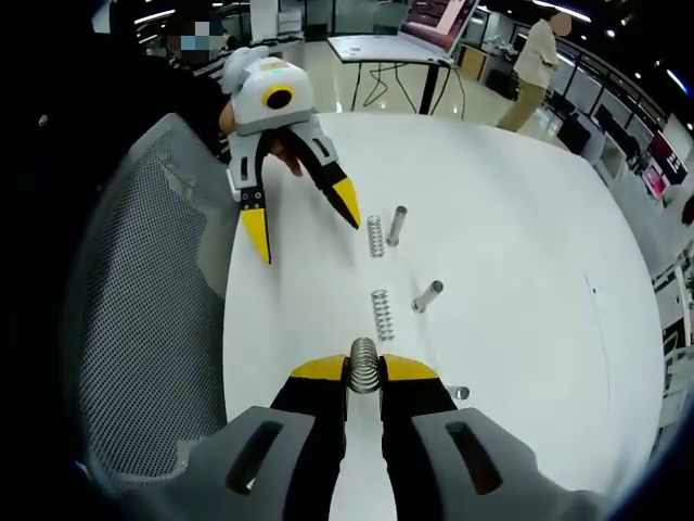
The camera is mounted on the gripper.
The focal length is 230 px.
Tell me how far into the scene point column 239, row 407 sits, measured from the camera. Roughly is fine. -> 175 millimeters, roughly.
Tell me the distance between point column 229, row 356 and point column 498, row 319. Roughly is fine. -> The distance is about 311 millimeters.
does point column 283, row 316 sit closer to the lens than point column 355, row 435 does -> no
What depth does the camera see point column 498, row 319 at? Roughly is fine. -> About 232 millimeters.
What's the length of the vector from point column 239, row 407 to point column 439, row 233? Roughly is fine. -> Estimated: 318 millimeters.
